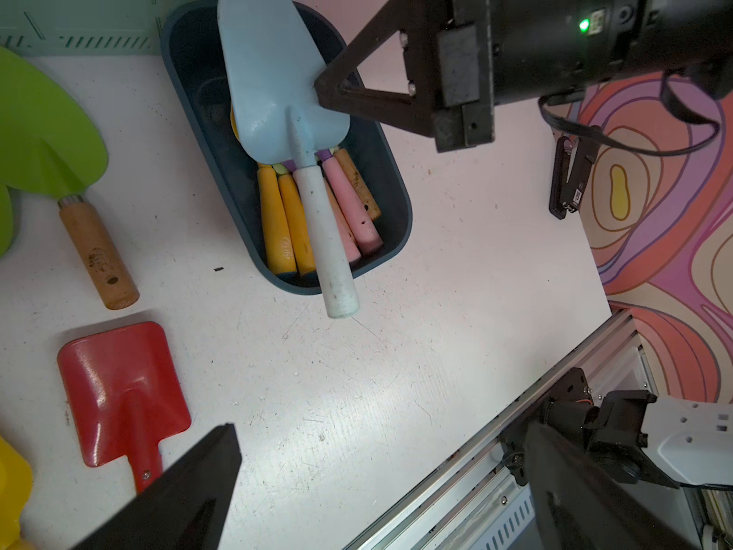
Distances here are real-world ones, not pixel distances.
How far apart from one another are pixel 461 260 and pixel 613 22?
310 mm

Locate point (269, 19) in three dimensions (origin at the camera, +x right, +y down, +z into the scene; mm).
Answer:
(-60, -149, 192)

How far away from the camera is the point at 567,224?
532 millimetres

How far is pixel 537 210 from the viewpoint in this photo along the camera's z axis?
1.649 feet

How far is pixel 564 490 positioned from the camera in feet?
0.246

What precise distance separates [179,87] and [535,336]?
0.510 meters

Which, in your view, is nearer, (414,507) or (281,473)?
(281,473)

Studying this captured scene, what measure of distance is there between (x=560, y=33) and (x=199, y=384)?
329mm

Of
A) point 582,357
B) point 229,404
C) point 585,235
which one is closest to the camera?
point 229,404

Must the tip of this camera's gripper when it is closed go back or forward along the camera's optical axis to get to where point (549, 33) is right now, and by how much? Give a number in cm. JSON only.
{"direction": "forward", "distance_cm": 2.8}

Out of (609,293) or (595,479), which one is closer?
(595,479)

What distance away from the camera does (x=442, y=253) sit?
0.407m

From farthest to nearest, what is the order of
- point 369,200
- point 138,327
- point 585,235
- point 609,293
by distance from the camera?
point 609,293 > point 585,235 > point 369,200 > point 138,327

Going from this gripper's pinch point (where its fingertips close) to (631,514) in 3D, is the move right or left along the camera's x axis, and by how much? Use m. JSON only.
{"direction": "right", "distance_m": 0.048}

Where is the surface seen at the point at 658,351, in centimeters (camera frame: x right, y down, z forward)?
(55.7, 13.7, 56.3)

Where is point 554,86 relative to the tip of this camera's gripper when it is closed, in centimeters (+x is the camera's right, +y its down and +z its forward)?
(8.3, -13.1, 4.2)

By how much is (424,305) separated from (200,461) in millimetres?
325

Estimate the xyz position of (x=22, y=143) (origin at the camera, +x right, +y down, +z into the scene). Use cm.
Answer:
(-25.8, -9.3, 24.1)

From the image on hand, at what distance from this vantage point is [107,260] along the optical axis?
23.6 cm

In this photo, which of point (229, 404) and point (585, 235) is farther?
point (585, 235)

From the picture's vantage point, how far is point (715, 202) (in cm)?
43.9

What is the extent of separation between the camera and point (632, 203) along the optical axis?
528 mm

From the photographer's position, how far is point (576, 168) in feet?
1.645

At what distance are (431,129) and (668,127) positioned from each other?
0.557m

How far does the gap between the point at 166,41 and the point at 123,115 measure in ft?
0.267

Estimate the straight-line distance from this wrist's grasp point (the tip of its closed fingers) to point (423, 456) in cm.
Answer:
30.7

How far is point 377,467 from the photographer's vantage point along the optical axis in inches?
13.10
